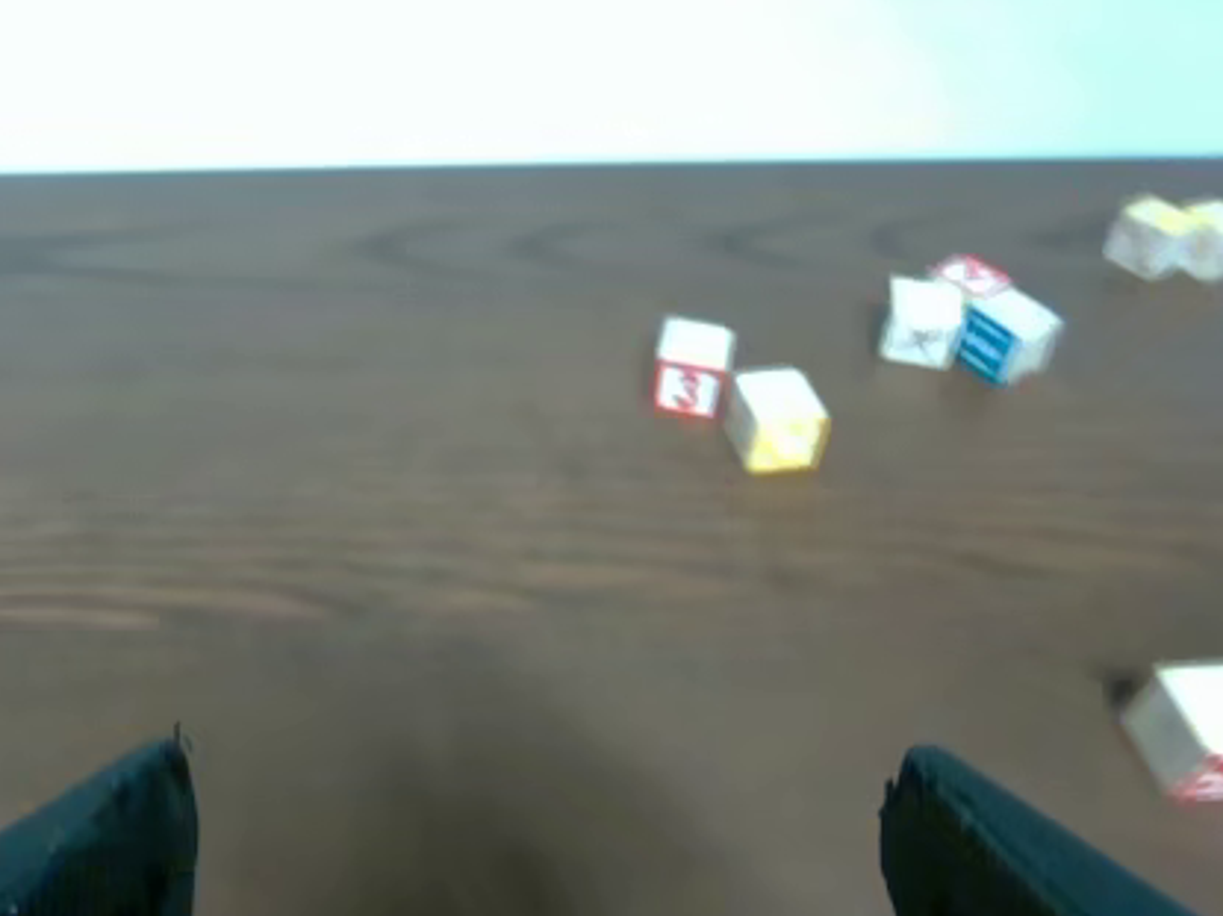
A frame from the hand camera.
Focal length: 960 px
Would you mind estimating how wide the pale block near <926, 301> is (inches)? 1.3 inches.
